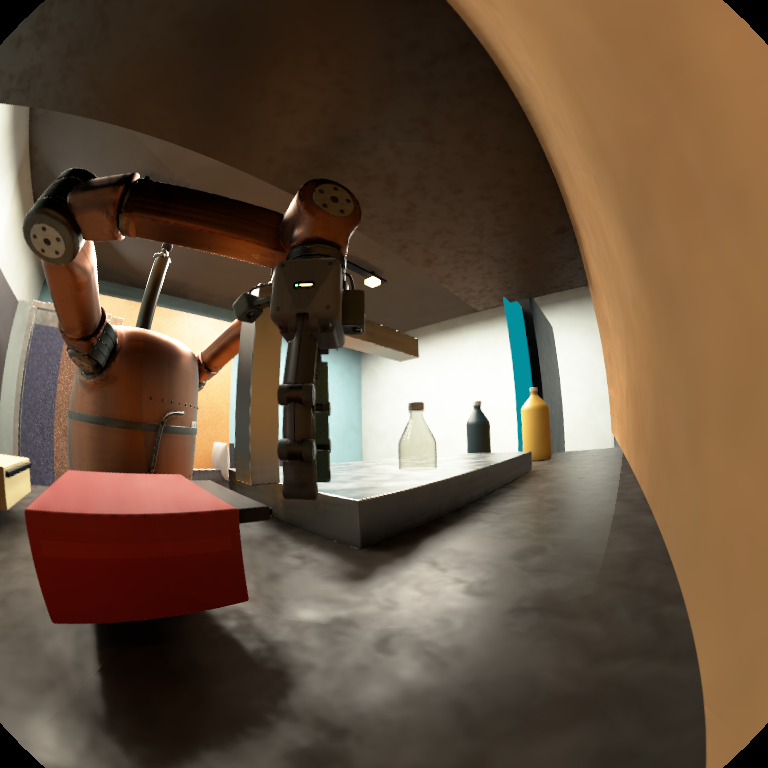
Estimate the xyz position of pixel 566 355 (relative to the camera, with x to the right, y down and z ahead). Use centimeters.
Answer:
(256.8, -40.1, 381.4)

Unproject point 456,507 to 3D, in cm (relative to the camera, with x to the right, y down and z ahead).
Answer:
(12.1, 20.7, 47.9)

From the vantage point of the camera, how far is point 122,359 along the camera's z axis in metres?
0.524

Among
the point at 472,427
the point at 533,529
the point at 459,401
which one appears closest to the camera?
the point at 533,529

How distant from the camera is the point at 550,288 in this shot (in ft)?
4.216

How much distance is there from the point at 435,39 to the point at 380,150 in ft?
1.046

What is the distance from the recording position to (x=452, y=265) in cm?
114.2

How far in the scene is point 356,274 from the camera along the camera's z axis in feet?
11.897

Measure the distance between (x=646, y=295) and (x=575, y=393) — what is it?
439.6cm

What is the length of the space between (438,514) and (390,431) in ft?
17.650

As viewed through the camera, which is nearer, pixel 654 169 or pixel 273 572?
pixel 654 169

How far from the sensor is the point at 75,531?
77 mm

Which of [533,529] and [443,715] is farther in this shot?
[533,529]

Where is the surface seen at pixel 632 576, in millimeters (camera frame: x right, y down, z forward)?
(199, 154, 155)

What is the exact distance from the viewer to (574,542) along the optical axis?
260mm

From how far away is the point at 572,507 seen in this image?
1.289ft

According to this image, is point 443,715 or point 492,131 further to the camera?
point 492,131

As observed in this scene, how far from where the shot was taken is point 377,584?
0.225 m

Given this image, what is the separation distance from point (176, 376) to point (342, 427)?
17.367 ft

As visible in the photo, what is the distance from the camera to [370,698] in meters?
0.091

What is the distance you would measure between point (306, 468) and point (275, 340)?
30.0cm

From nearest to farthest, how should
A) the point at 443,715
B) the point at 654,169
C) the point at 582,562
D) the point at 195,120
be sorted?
the point at 654,169 < the point at 443,715 < the point at 582,562 < the point at 195,120

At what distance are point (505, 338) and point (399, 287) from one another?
1.827 metres
